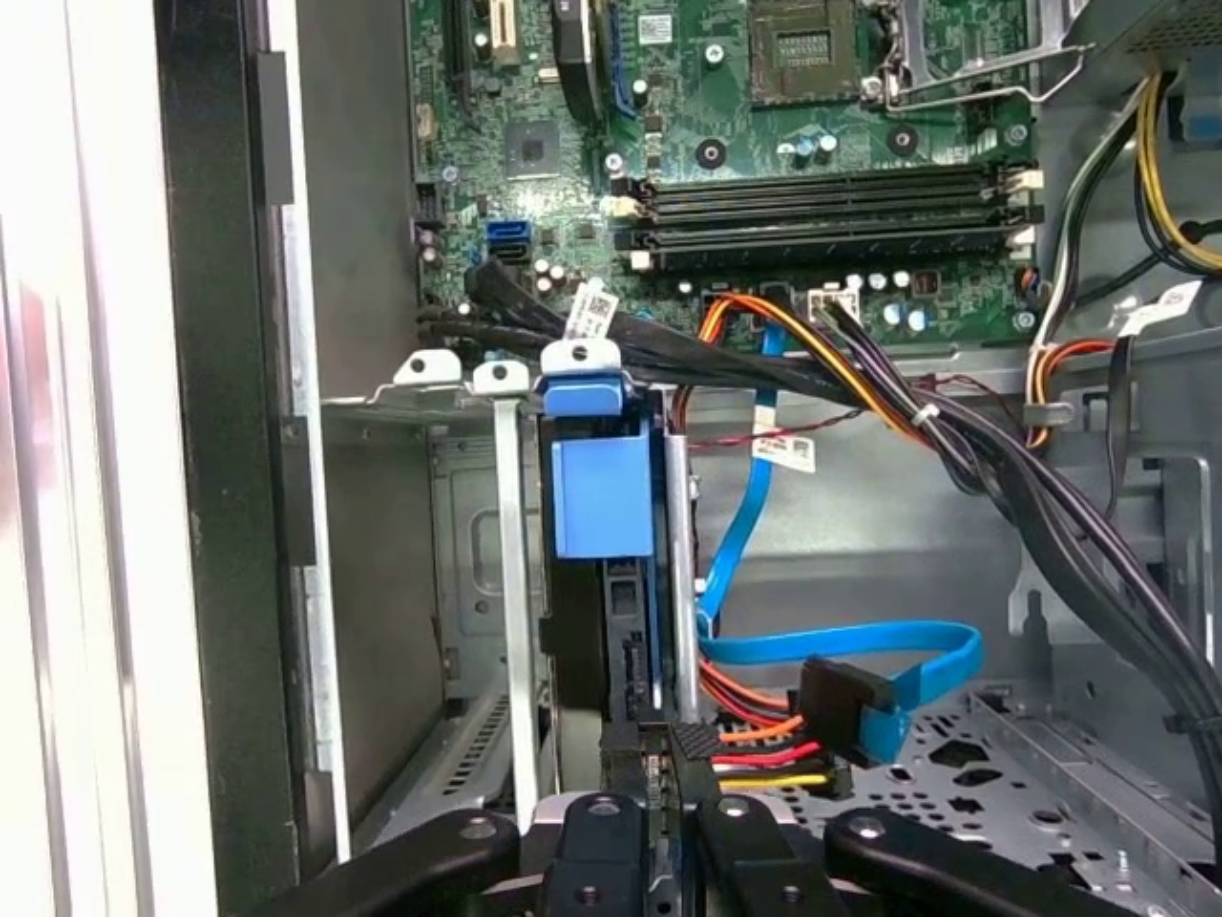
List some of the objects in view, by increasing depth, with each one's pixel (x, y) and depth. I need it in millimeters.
black RAM slot: [789, 247], 283 mm
black RAM slot: [967, 205], 290 mm
black RAM slot: [934, 176], 291 mm
black RAM slot: [867, 195], 292 mm
green motherboard: [757, 109], 300 mm

